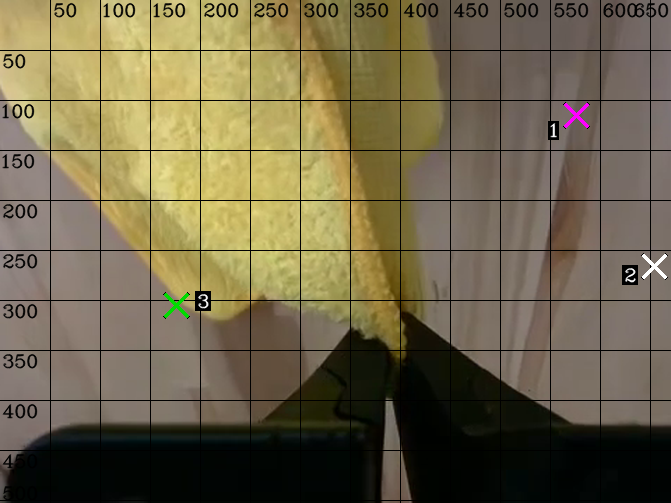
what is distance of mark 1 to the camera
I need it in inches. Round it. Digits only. 7
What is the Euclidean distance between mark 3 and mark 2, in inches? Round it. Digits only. 10
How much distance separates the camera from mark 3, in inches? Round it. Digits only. 9
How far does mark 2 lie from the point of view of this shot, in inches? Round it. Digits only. 9
